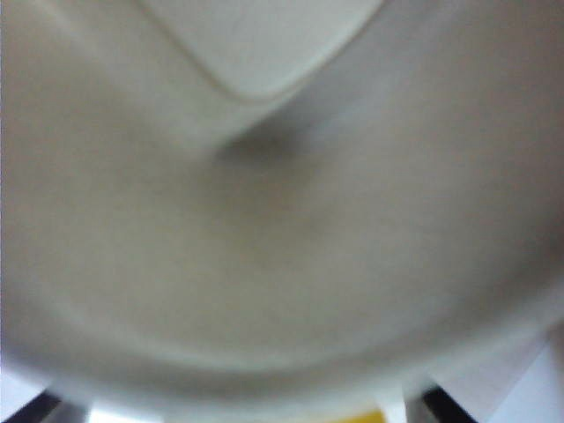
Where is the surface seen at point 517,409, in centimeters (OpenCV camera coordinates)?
(7.3, 6.3, 12.6)

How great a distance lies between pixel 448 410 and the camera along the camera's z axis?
0.261ft

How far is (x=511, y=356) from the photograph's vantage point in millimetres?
118

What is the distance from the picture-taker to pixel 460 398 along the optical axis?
122 millimetres

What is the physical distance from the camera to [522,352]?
4.63 inches

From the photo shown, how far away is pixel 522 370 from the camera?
12.0 centimetres

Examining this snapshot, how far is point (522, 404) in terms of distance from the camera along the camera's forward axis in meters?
0.12

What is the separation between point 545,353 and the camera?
0.12 meters

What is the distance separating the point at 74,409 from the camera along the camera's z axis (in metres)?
0.08

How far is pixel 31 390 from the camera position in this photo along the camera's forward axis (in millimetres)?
106
